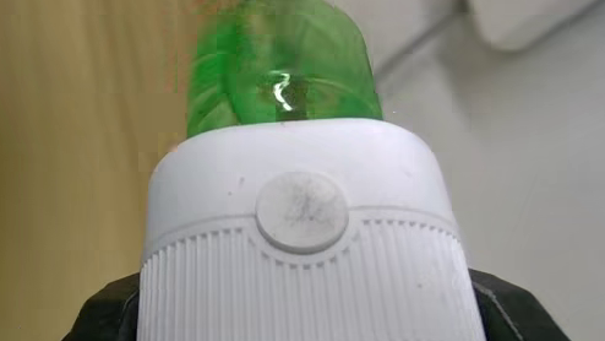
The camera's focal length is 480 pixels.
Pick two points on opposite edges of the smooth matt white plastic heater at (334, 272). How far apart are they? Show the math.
Real span ≈ 5.0 cm
Edges: (141, 283), (466, 266)
Span in pixels = √((466 − 141)² + (283 − 266)²) = 325 px
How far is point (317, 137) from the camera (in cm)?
7.3
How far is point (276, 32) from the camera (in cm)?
10.3
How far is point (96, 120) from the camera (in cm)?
32.3
